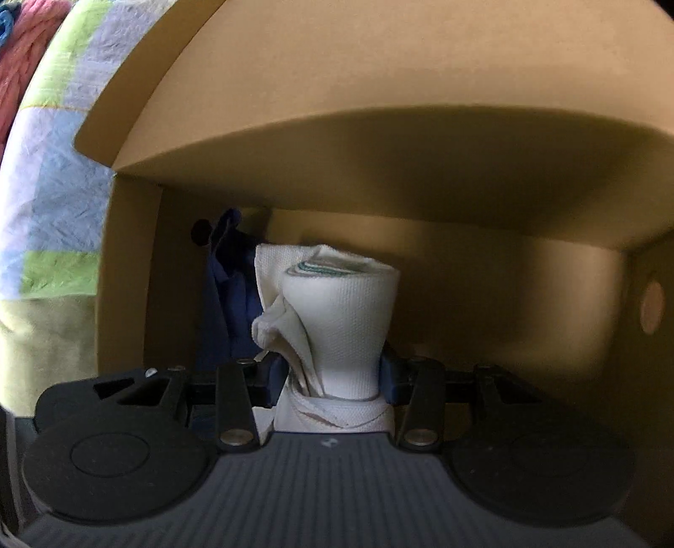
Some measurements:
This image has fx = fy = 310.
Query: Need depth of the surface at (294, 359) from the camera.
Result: 4.7 in
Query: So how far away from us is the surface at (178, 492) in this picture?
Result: 1.5 in
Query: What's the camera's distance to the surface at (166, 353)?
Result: 9.7 in
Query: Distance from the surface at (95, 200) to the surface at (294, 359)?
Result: 14.0 in
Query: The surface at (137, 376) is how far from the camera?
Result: 2.9 in
